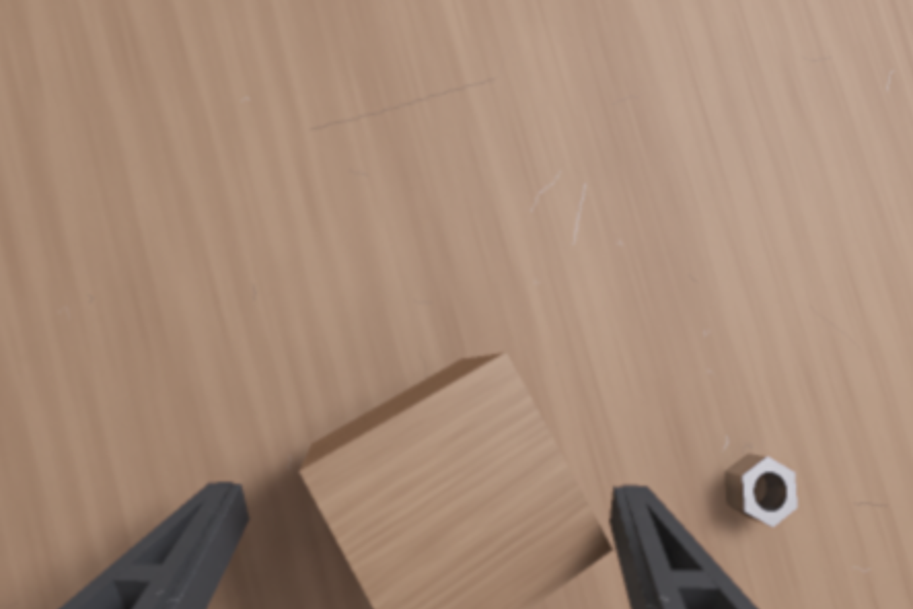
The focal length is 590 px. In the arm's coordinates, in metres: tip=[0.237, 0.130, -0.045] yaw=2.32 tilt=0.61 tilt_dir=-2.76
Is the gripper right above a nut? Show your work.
Nut: at (774, 492)
Where the gripper would land, going straight down: (410, 478)
Error right in the picture ~ 0.082 m
Error up in the picture ~ -0.006 m
Picture right, in the arm's axes = (cos(yaw), sin(yaw)) = (cos(2.32), sin(2.32)) = (-0.681, 0.732)
Picture up, in the arm's axes = (-sin(yaw), cos(yaw)) = (-0.732, -0.681)
Move = error right * picture right + error up * picture up = 0.082 * (-0.681, 0.732) + (-0.006) * (-0.732, -0.681) = (-0.051, 0.064) m
Goal = tip + move = (0.237, 0.130) + (-0.051, 0.064) = (0.186, 0.194) m
Distance to move = sqrt((-0.051)**2 + 0.064**2) = 0.082 m
Lined up (within 0.02 m)? 0.082 >= 0.02, so no
